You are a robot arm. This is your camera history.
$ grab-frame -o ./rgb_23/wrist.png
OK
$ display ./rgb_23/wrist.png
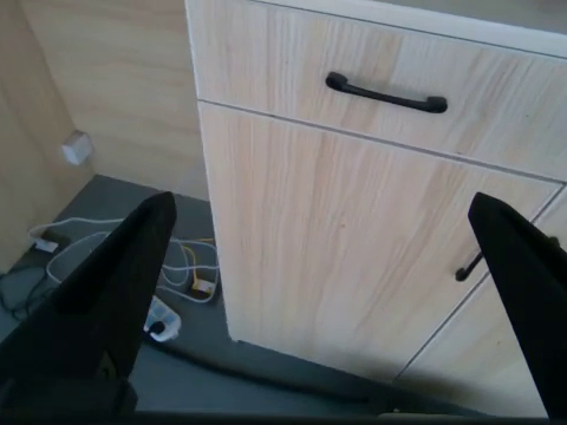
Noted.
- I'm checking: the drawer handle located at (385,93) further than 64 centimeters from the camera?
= nope
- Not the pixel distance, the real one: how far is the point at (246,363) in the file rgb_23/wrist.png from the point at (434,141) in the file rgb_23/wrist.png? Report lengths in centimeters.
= 83.8
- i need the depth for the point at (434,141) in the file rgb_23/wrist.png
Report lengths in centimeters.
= 45.5
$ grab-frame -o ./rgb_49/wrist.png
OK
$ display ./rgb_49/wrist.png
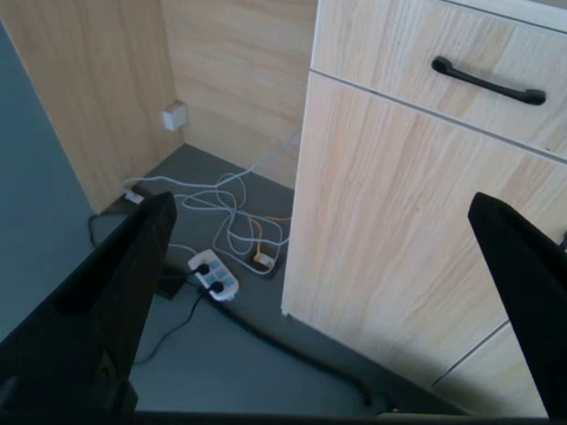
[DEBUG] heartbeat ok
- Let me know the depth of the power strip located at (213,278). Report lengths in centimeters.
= 117.2
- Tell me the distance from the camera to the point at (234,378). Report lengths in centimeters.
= 104.9
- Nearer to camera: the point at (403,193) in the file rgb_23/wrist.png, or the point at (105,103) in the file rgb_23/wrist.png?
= point at (403,193) in the file rgb_23/wrist.png
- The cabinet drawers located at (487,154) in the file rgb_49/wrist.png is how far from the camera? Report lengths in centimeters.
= 51.5
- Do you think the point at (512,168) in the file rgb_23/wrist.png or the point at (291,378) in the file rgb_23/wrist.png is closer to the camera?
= point at (512,168) in the file rgb_23/wrist.png
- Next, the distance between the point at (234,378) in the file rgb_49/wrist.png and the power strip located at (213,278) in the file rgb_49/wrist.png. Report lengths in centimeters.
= 29.3
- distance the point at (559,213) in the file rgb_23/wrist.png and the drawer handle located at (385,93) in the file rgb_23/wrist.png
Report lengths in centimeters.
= 28.1
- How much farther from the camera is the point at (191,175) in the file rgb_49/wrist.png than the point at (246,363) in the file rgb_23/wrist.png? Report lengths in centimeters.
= 32.5
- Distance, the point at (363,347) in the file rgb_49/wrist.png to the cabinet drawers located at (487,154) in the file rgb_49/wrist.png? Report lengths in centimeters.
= 69.6
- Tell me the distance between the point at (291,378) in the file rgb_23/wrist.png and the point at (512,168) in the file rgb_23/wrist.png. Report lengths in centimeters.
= 82.2
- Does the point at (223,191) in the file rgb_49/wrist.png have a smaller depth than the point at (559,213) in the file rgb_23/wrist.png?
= nope
